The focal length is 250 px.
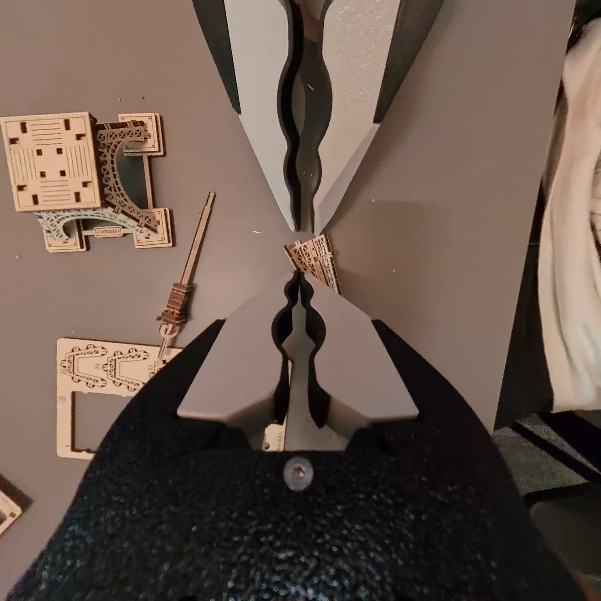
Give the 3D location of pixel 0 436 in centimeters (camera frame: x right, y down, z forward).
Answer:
(-22.3, 10.1, 18.7)

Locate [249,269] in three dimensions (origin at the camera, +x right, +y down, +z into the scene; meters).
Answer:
(-0.035, -0.022, 0.176)

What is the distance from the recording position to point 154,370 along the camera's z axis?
0.592ft

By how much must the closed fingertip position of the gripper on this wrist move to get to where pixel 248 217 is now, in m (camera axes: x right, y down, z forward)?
(-0.036, -0.042, 0.019)

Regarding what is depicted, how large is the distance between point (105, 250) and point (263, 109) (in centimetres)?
14.2

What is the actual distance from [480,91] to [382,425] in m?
0.22

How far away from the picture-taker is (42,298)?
0.18 meters

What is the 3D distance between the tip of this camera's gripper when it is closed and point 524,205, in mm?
162

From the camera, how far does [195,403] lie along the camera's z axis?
2.64 inches

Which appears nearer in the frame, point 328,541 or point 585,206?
point 328,541

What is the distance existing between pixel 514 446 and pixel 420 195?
1.30 meters

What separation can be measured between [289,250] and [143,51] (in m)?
0.15

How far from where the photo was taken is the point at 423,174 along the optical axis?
169mm

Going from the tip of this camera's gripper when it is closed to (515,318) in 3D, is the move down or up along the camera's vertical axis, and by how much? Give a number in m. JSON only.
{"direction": "down", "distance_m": 0.031}

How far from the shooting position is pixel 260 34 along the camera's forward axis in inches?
3.79

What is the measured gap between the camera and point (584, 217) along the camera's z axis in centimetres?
19.4

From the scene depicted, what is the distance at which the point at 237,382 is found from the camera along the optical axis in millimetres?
73

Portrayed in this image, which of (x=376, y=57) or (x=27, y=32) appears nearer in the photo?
(x=376, y=57)

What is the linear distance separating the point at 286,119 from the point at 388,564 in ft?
0.49

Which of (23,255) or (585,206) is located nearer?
(23,255)

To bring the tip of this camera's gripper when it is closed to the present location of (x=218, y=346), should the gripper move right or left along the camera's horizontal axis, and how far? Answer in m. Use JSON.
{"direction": "left", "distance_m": 0.027}

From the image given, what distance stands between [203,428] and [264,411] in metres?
0.02

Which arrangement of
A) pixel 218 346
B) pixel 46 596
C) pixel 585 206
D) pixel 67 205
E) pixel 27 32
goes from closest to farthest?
pixel 46 596, pixel 218 346, pixel 67 205, pixel 27 32, pixel 585 206

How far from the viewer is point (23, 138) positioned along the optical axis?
0.13 metres

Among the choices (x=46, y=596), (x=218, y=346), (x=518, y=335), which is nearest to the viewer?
(x=46, y=596)

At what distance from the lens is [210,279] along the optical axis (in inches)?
6.94

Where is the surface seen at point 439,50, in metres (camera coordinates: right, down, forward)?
(0.088, -0.159, 0.160)
